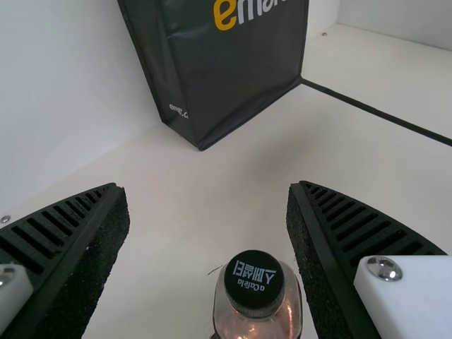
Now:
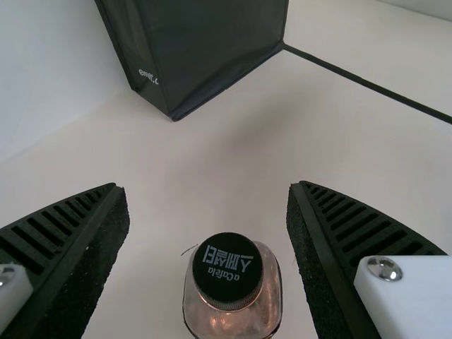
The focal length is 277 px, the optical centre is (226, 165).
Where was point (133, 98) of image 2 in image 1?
[163, 130]
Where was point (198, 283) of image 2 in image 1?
[229, 292]
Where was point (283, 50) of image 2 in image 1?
[301, 84]
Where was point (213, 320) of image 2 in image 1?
[241, 328]
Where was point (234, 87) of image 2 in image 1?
[256, 119]
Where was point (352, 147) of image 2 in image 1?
[368, 175]
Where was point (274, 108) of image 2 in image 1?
[293, 138]
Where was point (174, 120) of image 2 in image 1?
[200, 150]
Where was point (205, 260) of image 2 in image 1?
[234, 273]
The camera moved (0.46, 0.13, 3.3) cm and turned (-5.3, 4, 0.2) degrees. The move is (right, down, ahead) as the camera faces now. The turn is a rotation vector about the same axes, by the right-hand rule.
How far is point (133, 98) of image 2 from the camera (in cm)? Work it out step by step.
In image 1: (163, 130)
Lens distortion: small
With the camera's turn undone = (163, 130) rotated by (5.3, -4, -0.2) degrees = (141, 103)
Parallax in x = 141 - 133 = 8 px, too small to triangulate
Estimated depth ≈ 49.5 cm
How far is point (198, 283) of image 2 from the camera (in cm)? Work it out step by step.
In image 1: (229, 292)
Lens distortion: small
With the camera's turn undone = (229, 292) rotated by (5.3, -4, -0.2) degrees = (210, 262)
Parallax in y = 262 - 283 = -21 px
Pixels from centre = 262 - 165 = 97 px
Depth = (focal length * move down - pixels from centre * move ahead) / parallax = (277 * 0.13 - 97 * 3.3) / (-21) = (36.01 - 320.1) / (-21) = -284.09 / (-21) = 13.5 cm
